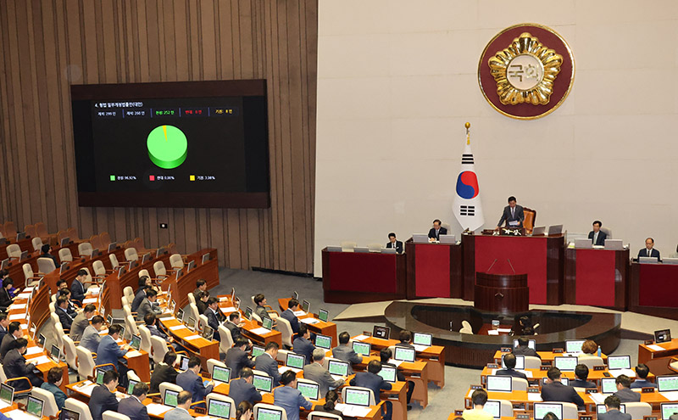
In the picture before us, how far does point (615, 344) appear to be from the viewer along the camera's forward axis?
11.4m

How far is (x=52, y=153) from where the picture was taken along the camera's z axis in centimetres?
1914

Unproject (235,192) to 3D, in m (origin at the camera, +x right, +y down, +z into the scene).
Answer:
(-2.43, -0.42, 17.36)

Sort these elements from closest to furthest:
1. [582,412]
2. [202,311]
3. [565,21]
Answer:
1. [582,412]
2. [202,311]
3. [565,21]

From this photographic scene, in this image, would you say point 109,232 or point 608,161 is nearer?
point 608,161

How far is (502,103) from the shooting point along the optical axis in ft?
48.1

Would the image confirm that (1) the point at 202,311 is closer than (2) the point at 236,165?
Yes

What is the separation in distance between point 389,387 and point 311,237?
9.56 meters

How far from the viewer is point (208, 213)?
18.2 meters

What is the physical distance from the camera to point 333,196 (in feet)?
52.3

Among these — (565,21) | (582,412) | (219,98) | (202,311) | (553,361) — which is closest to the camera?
(582,412)

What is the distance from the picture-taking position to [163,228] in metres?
18.6

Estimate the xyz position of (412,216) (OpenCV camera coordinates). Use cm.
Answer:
(153, 14, 1548)

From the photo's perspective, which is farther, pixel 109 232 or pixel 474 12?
pixel 109 232

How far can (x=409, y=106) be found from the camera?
1523 centimetres

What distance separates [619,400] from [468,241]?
22.7 feet

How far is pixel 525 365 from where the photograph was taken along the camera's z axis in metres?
8.91

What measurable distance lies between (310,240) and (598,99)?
715cm

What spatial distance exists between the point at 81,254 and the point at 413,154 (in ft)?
25.4

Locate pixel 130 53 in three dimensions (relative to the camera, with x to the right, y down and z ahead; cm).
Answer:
(-512, -385, 1822)

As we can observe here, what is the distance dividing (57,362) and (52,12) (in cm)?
1249

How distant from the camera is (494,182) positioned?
14961 millimetres

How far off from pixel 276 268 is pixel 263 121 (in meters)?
3.56
